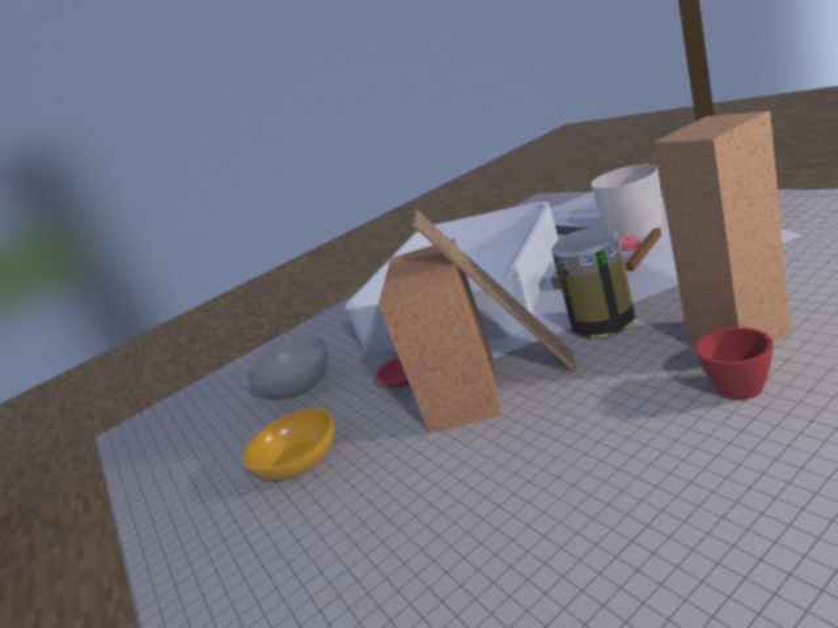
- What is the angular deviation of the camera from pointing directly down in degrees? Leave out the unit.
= 68
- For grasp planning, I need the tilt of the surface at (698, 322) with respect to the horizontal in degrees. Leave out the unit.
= 90
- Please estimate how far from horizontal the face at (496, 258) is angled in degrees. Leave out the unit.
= 0
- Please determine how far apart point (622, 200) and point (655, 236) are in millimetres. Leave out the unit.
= 72
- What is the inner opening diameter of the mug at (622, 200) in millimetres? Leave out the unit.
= 95
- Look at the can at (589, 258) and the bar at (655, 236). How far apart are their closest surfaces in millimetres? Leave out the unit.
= 105
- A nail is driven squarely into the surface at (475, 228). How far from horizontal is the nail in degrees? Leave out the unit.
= 0
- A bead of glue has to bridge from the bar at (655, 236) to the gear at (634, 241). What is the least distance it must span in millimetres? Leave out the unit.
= 10
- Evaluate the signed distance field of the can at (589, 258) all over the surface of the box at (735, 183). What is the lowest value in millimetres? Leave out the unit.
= 76
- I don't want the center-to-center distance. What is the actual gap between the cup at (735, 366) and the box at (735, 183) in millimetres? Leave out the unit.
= 8
